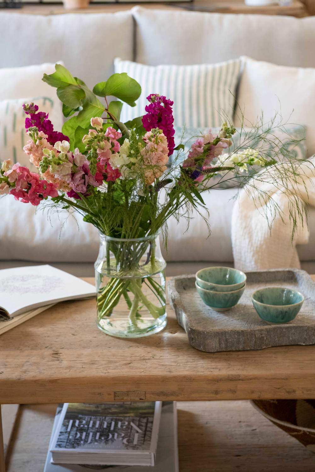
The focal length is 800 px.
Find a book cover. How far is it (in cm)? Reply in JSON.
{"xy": [107, 431], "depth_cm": 188.9}
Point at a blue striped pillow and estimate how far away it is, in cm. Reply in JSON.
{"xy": [186, 90], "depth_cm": 316.9}
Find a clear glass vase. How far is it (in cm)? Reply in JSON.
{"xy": [131, 286], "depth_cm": 175.6}
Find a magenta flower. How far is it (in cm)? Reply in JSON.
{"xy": [160, 118], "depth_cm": 159.5}
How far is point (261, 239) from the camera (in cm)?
259.5
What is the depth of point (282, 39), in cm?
332.7
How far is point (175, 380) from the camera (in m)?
1.628
